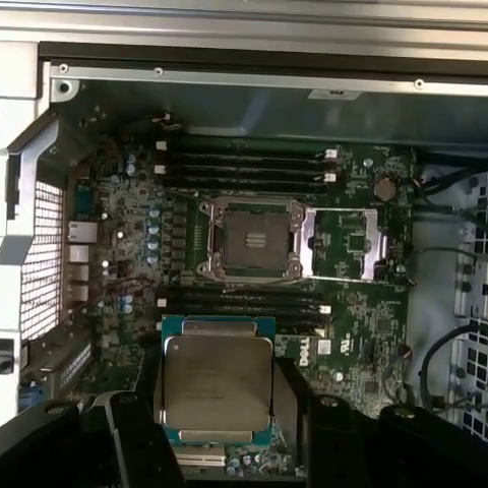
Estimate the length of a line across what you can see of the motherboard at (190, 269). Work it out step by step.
Actual size ≈ 30.1 cm
Opposite edges: (71, 262), (412, 283)
Apparent size = sqrt((412 - 71)^2 + (283 - 262)^2) = 342 px
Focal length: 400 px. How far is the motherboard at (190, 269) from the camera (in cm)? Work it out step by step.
Distance from the camera = focal length * actual size / apparent size = 400 * 30.1 / 342 = 35.2 cm
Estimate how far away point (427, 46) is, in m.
0.38
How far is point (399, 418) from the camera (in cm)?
10.4
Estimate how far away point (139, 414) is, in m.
0.10
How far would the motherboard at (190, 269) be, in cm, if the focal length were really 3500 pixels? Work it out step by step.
Distance from the camera = focal length * actual size / apparent size = 3500 * 30.1 / 342 = 308.0 cm
